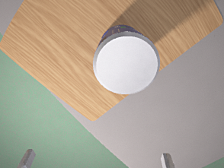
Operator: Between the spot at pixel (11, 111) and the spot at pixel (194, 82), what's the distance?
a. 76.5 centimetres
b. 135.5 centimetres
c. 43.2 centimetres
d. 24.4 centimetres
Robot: b
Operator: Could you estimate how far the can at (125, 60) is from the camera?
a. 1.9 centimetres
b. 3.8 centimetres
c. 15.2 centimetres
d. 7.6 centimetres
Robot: c
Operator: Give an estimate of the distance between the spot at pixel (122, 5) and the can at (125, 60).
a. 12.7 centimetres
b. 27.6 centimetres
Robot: a
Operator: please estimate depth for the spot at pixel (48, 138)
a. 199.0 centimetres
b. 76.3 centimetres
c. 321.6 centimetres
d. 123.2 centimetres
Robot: d
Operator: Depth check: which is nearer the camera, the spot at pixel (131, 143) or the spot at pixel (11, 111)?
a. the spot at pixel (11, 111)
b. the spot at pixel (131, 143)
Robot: b
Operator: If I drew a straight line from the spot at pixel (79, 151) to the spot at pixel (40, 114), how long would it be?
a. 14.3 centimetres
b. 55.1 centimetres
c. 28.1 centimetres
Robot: b
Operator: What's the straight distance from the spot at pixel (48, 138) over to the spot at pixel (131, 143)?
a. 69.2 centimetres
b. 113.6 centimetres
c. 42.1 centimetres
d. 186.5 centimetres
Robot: b
